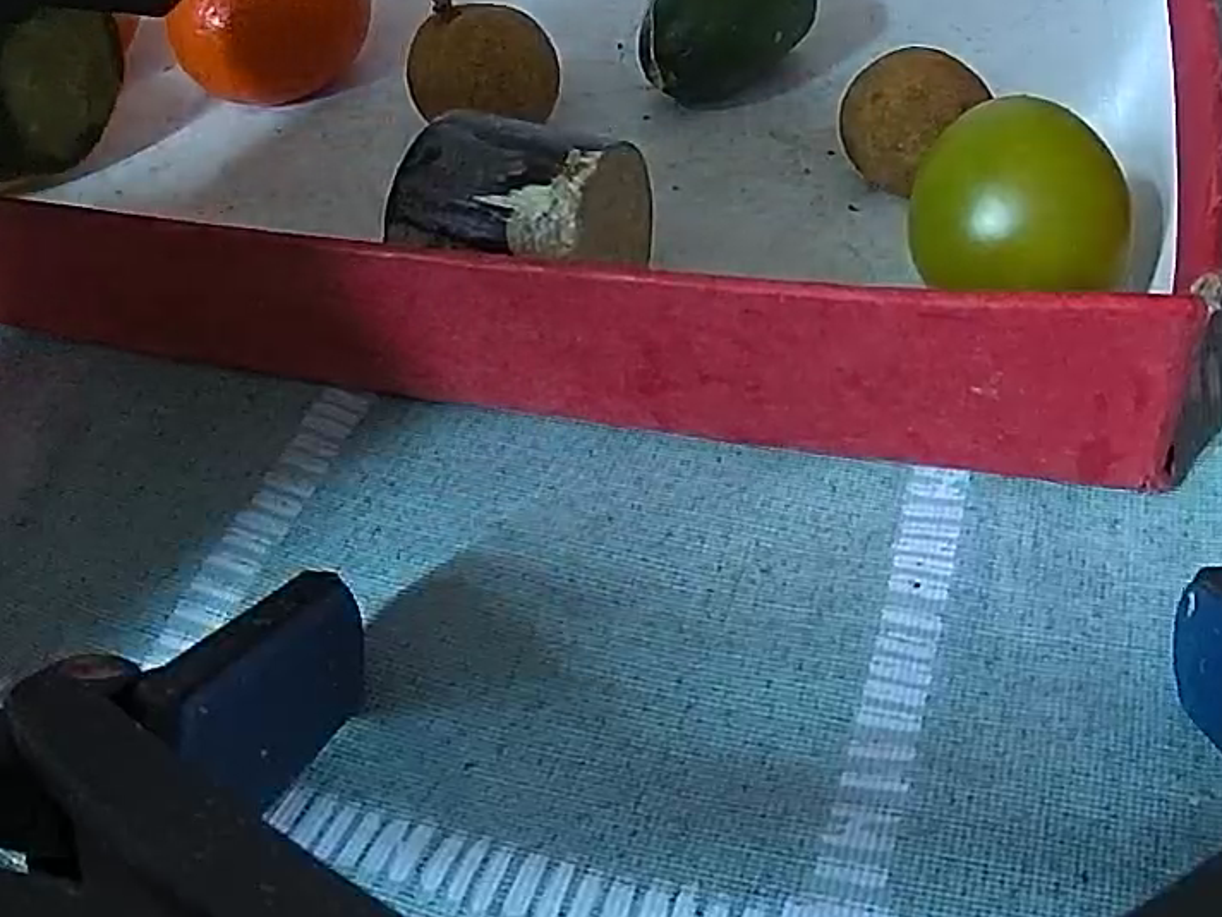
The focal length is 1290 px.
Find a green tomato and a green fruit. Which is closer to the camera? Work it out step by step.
Green tomato: pixel (1016, 203), depth ~ 17.9 cm
Green fruit: pixel (740, 2), depth ~ 24.1 cm
Depths: 17.9 < 24.1
Answer: green tomato
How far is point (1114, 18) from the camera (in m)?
0.28
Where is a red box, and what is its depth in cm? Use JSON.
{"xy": [987, 382], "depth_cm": 15.9}
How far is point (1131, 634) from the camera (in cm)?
15.3
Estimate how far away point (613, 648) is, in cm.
15.2
